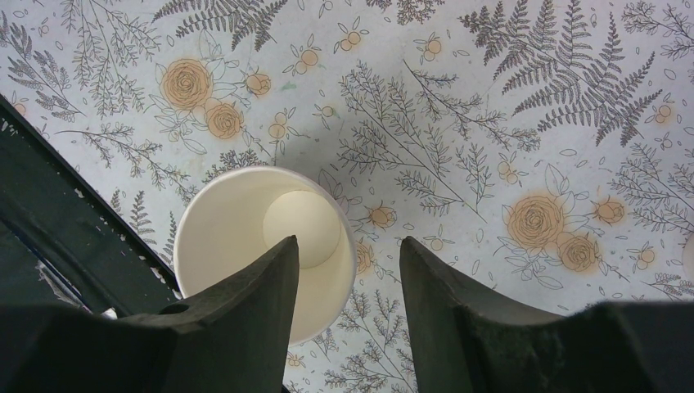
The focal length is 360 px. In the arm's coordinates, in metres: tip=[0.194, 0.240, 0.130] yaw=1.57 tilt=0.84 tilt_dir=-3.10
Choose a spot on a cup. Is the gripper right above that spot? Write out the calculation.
Cup: at (220, 241)
Going straight down, the gripper lands at: (358, 219)
Gap right in the image ≈ -0.075 m
Gap up in the image ≈ -0.006 m
Image right, in the arm's axes = (cos(yaw), sin(yaw)) = (cos(1.57), sin(1.57)) = (0.001, 1.000)
Image up, in the arm's axes = (-sin(yaw), cos(yaw)) = (-1.000, 0.001)
Move = gap right · image right + gap up · image up = -0.075 · (0.001, 1.000) + (-0.006) · (-1.000, 0.001) = (0.006, -0.075) m
Target = tip + move = (0.194, 0.240) + (0.006, -0.075) = (0.200, 0.165) m
Distance to move = √(0.006² + (-0.075)²) = 0.075 m
Lined up (within 0.02 m)? 0.075 ≥ 0.02, so no
